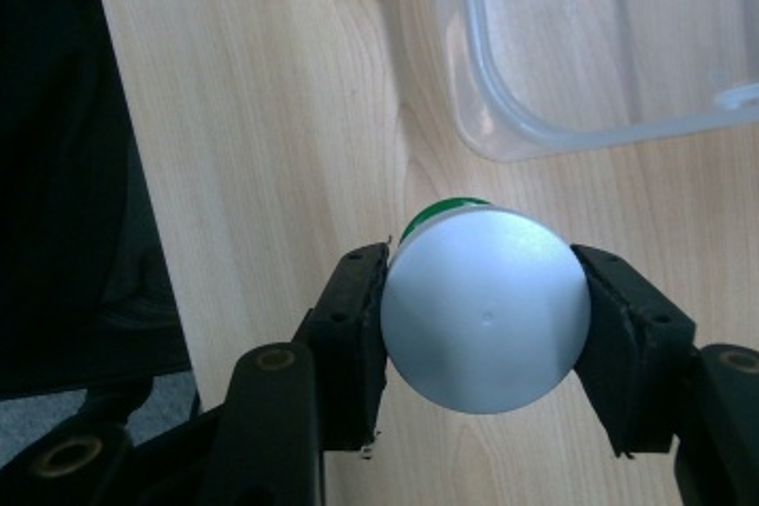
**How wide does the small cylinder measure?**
~3.9 centimetres

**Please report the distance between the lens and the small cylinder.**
~8.6 centimetres

